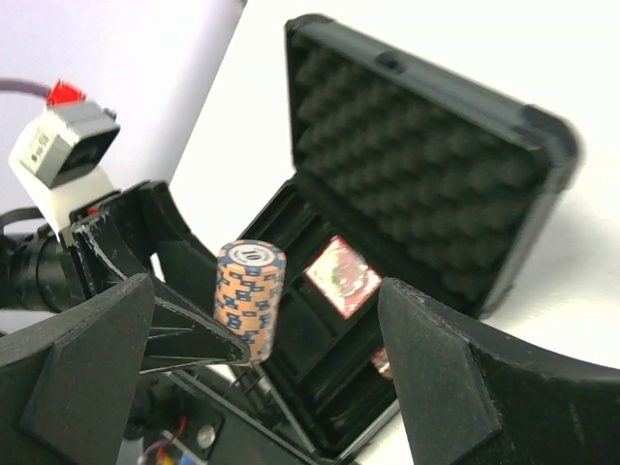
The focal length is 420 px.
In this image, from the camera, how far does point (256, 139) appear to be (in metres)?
0.752

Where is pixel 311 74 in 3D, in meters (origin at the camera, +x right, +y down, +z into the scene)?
(0.001, -0.183, 0.488)

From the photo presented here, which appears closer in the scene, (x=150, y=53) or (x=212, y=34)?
(x=150, y=53)

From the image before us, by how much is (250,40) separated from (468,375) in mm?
893

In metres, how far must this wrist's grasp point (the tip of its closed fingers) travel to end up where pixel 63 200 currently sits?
0.158

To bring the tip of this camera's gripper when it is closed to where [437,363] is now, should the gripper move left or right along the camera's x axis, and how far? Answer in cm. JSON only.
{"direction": "right", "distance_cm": 4.6}

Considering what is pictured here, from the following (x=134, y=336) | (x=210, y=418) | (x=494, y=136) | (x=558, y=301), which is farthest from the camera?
(x=210, y=418)

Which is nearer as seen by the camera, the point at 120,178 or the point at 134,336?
the point at 134,336

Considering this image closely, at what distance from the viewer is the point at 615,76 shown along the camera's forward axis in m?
0.495

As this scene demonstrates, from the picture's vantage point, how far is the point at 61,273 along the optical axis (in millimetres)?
252

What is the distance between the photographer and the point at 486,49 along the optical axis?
0.583 m

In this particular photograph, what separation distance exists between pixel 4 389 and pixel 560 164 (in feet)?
1.046

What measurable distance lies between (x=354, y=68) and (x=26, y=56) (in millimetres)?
550

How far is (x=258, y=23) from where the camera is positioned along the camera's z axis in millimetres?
858

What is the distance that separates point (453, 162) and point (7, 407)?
1.198 ft

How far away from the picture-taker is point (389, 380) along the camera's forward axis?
48.1 centimetres

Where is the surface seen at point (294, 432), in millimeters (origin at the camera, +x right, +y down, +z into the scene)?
(-20, 259, 544)

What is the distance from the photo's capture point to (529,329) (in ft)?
1.492

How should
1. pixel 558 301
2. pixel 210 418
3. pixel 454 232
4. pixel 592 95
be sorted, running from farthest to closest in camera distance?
pixel 210 418 > pixel 592 95 > pixel 558 301 > pixel 454 232

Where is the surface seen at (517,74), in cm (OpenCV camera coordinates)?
(26.1, -20.0, 55.1)

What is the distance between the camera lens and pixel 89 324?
9.3 cm

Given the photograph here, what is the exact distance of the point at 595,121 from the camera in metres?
0.489

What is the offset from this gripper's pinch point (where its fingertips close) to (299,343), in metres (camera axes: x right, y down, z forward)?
(0.002, 0.132, 0.421)

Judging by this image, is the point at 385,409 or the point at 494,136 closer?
the point at 494,136

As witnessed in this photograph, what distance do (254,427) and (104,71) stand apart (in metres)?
0.656

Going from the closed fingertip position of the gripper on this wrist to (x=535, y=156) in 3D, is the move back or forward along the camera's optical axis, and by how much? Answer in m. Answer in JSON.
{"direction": "forward", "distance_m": 0.144}

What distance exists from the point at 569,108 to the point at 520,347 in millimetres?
518
